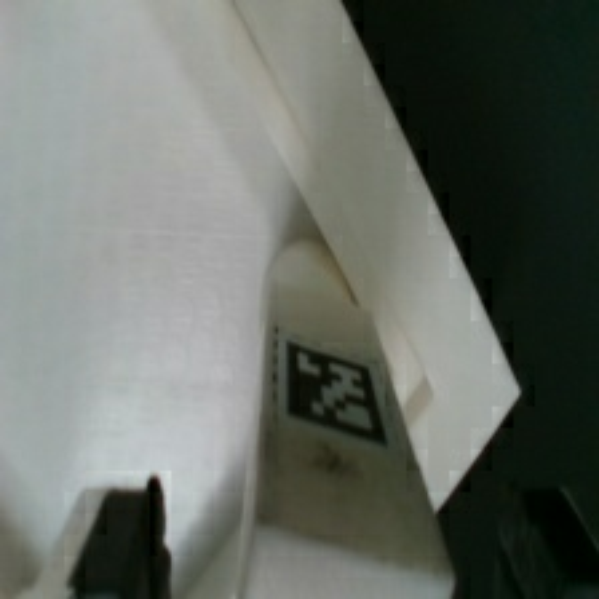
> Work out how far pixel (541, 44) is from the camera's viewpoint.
14.0 cm, roughly.
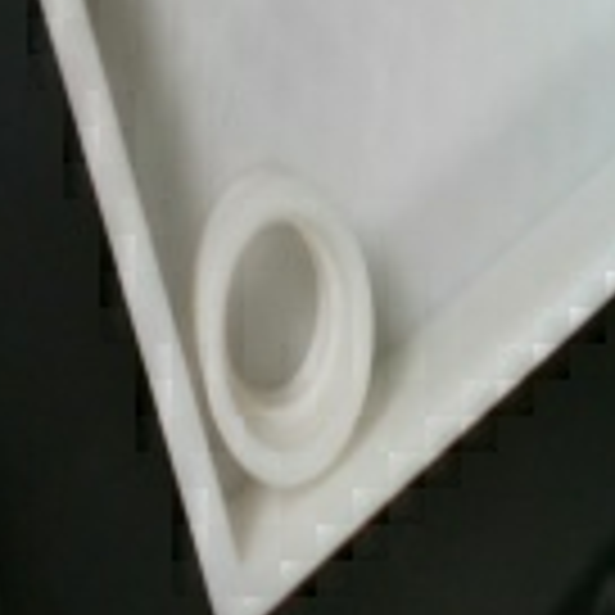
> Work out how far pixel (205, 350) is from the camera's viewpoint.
13.8 cm, roughly.
